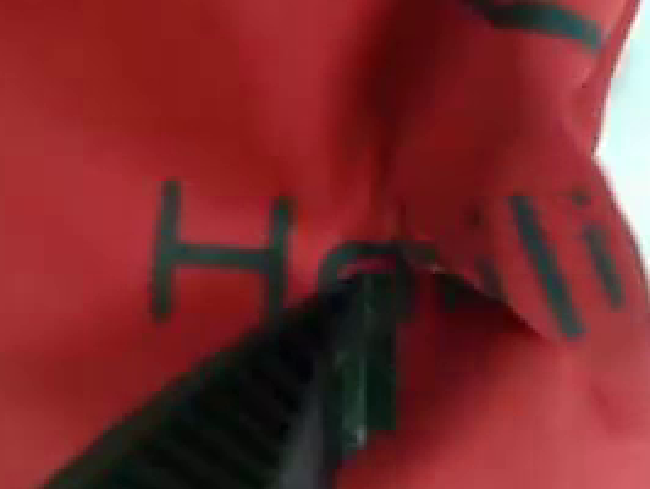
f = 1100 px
Range to the spot at pixel (609, 81)?
=> About 14.0 centimetres from the camera.
Tell me how far into the scene the spot at pixel (399, 221) sits, measured from the camera.
=> That's 14.3 centimetres.
Where along the depth axis is the spot at pixel (179, 125), counting from the camera?
=> 14.2 centimetres or so.
Let me know the depth of the spot at pixel (353, 59).
=> Maybe 13.9 centimetres.
Give the 3D distance separating the spot at pixel (399, 221) and the spot at pixel (179, 125).
=> Just about 3.0 centimetres.
